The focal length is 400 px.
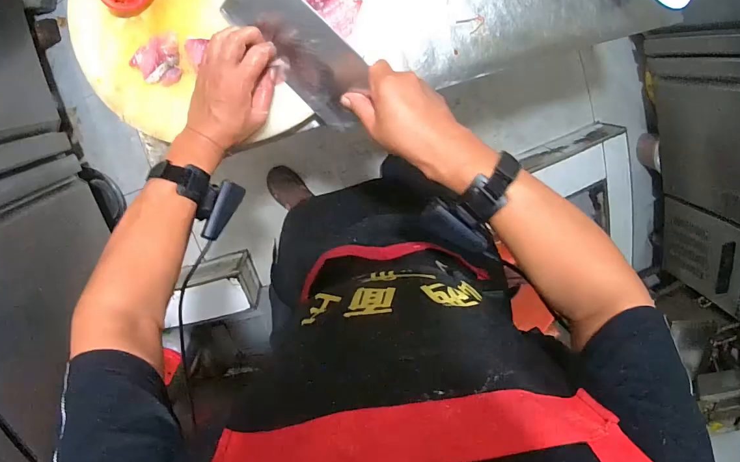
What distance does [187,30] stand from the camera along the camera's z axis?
1.311ft

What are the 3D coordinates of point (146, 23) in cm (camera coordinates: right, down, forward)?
(-26.8, -25.5, 38.8)

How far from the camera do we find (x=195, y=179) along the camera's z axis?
14.81 inches

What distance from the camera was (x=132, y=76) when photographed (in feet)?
1.34

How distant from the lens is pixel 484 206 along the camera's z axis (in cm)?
34.7

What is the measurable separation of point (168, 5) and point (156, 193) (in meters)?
0.25

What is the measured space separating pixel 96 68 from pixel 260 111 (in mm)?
240

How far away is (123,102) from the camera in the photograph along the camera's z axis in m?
0.42

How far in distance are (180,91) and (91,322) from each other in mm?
297

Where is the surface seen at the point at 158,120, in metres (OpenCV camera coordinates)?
(-0.260, -0.135, 0.431)

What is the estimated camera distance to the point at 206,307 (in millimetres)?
1207

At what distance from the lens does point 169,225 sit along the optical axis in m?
0.34

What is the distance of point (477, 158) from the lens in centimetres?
34.4

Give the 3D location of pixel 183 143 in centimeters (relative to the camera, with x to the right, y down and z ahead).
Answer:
(-20.3, -9.5, 39.7)

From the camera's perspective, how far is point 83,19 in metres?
0.37
